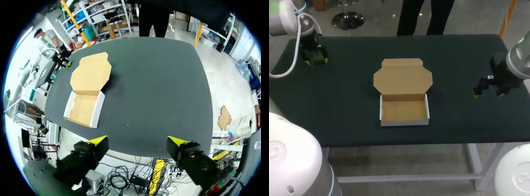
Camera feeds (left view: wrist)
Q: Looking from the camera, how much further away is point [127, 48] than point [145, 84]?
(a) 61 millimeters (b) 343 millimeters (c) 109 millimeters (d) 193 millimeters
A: (c) 109 millimeters
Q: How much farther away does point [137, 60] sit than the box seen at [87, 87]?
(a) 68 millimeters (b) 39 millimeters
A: (a) 68 millimeters
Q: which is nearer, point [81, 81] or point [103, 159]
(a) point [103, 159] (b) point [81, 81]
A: (b) point [81, 81]
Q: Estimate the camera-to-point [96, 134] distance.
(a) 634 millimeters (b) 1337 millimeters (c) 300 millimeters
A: (c) 300 millimeters
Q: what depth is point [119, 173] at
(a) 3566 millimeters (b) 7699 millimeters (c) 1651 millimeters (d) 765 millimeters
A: (d) 765 millimeters
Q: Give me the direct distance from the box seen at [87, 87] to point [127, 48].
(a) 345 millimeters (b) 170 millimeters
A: (a) 345 millimeters
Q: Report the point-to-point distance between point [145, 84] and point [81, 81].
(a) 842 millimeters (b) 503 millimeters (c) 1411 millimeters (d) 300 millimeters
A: (d) 300 millimeters
